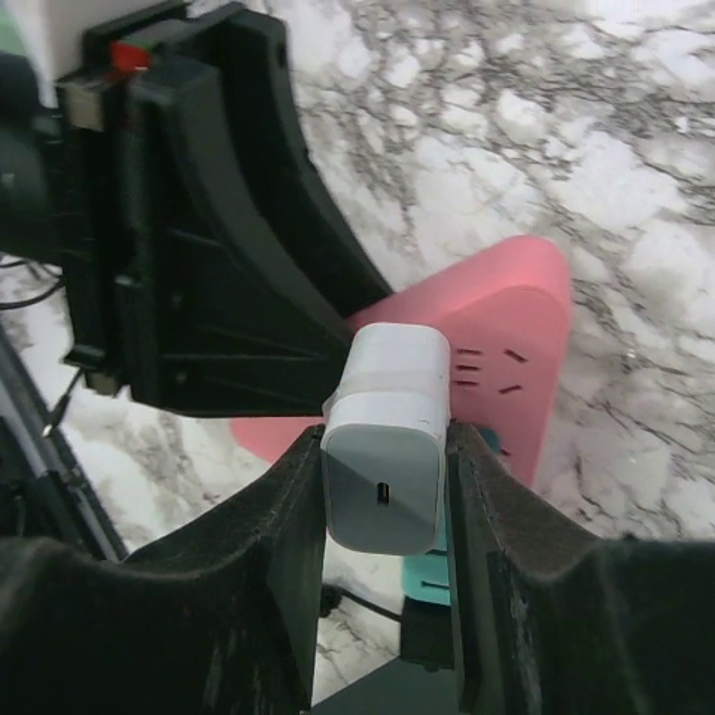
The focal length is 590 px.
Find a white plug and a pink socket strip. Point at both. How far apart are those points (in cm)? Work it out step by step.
White plug: at (388, 420), depth ≈ 12.1 cm
Pink socket strip: at (499, 306), depth ≈ 17.0 cm
Difference across the image ≈ 4.1 cm
Depth difference = 17.0 - 12.1 = 4.9 cm
Distance = √(difference across the image² + depth difference²) = √(4.1² + 4.9²) = 6.4 cm
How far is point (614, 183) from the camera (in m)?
0.28
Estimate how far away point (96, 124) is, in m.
0.12
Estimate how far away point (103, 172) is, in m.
0.14
